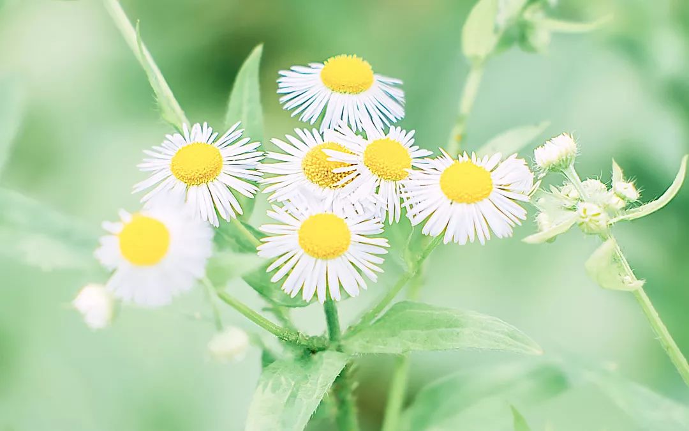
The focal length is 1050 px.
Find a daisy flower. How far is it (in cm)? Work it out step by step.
Position in the image: (468, 196)
Endpoints: (405, 202), (531, 188)
Size in the image = √((531 - 405)² + (202 - 188)²) = 127 px
True size ≈ 1.8 cm
Depth = focal length · true size / size in the image = 1050 · 1.8 / 127 = 14.9 cm
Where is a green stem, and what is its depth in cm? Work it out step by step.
Position in the image: (395, 288)
Endpoints: (353, 333), (441, 235)
Size in the image = √((441 - 353)² + (333 - 235)²) = 132 px
True size ≈ 2.0 cm
Depth = focal length · true size / size in the image = 1050 · 2.0 / 132 = 15.9 cm
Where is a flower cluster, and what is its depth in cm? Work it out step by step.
Position in the image: (307, 191)
Endpoints: (104, 225), (629, 191)
Size in the image = √((629 - 104)² + (225 - 191)²) = 526 px
True size ≈ 7.5 cm
Depth = focal length · true size / size in the image = 1050 · 7.5 / 526 = 15.0 cm
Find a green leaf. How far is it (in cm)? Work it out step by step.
Position in the image: (436, 332)
Endpoints: (345, 337), (536, 344)
Size in the image = √((536 - 345)² + (344 - 337)²) = 191 px
True size ≈ 2.7 cm
Depth = focal length · true size / size in the image = 1050 · 2.7 / 191 = 14.8 cm
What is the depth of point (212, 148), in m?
0.152
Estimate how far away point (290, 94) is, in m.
0.166
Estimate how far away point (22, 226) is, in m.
0.149
